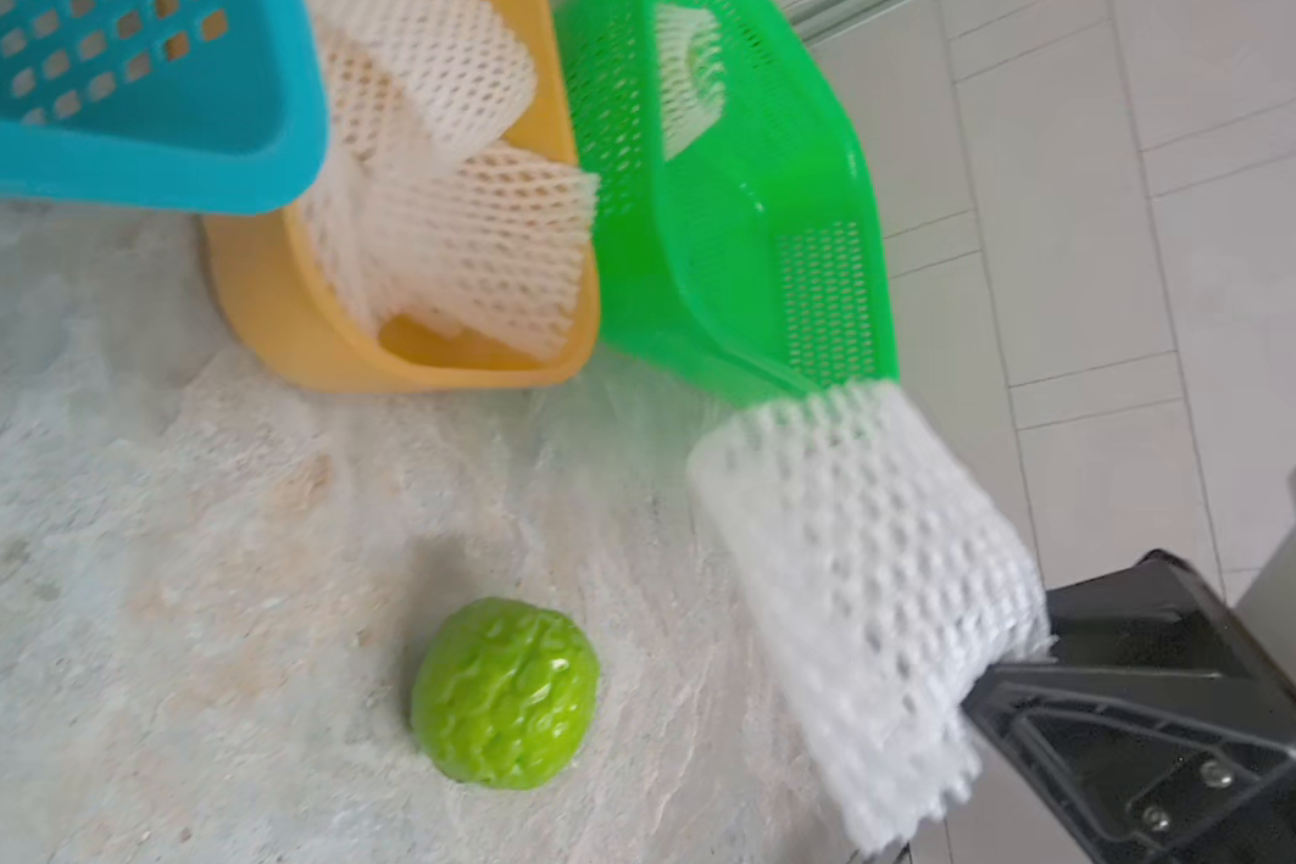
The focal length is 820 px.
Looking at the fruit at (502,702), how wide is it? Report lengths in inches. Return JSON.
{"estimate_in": 2.6}
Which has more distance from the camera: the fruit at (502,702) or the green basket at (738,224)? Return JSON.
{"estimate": "green basket"}
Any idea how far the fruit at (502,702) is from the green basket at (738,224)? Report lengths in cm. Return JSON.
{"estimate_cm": 47.7}
